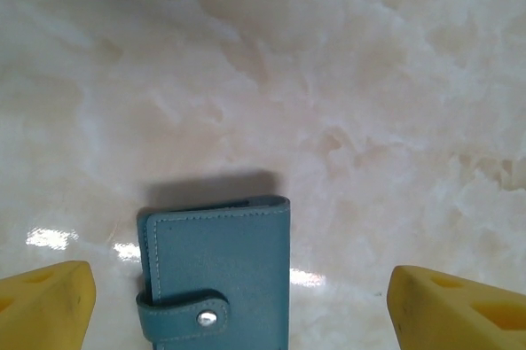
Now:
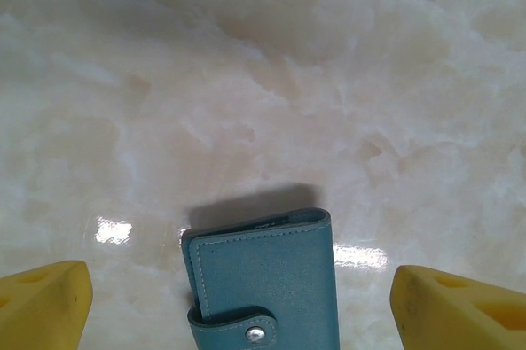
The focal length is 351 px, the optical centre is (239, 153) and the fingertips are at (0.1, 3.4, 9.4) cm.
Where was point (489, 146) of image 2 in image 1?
[433, 151]
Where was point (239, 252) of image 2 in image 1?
[197, 232]
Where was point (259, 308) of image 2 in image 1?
[212, 291]
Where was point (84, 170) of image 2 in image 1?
[40, 132]
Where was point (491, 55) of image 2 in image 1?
[441, 67]
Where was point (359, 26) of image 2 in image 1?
[330, 23]
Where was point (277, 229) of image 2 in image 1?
[238, 209]
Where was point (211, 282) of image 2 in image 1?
[166, 261]
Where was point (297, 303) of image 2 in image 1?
[251, 288]
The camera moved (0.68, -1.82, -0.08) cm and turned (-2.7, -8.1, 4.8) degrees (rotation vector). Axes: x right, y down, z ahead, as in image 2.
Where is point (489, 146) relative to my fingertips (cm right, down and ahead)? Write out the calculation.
In image 1: (433, 151)
Lens distortion: small
With the camera's turn undone = (433, 151) rotated by (2.7, 8.1, -4.8) degrees = (503, 113)
Parallax in y = 113 − 146 = -33 px
Pixels from centre = 113 − 153 = -40 px
Depth = (focal length × move down − pixels from centre × move ahead) ÷ parallax = (351 × (-1.82) − (-40) × (-0.08)) ÷ (-33) = (-638.82 − 3.2) ÷ (-33) = -642.02 ÷ (-33) = 19.5 cm
Right of the camera ≈ 14.1 cm
Down from the camera ≈ -0.4 cm
From the fingertips = (right, down, depth) − fingertips = (14.1, -0.4, 19.5) − (0.1, 3.4, 9.4) = (14.0, -3.8, 10.1) cm
If I closed now, would that point be between the fingertips? no
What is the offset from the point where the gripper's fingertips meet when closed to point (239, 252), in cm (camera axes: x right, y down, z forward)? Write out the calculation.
In image 1: (197, 232)
Lens distortion: small
With the camera's turn undone = (197, 232) rotated by (2.7, 8.1, -4.8) degrees = (253, 216)
Parallax in y = 216 − 252 = -36 px
Pixels from centre = 216 − 153 = 63 px
Depth = (focal length × move down − pixels from centre × move ahead) ÷ parallax = (351 × (-1.82) − 63 × (-0.08)) ÷ (-36) = (-638.82 − (-5.04)) ÷ (-36) = -633.78 ÷ (-36) = 17.6 cm
Right of the camera = (x − centre x) × depth ÷ focal length = (239 − 239) × 17.6 ÷ 351 = 0.0 cm
Down from the camera = (y − centre y) × depth ÷ focal length = (252 − 153) × 17.6 ÷ 351 = 5.0 cm
From the fingertips = (right, down, depth) − fingertips = (0.0, 5.0, 17.6) − (0.1, 3.4, 9.4) = (-0.1, 1.6, 8.2) cm
If I closed now, would that point be between the fingertips? no
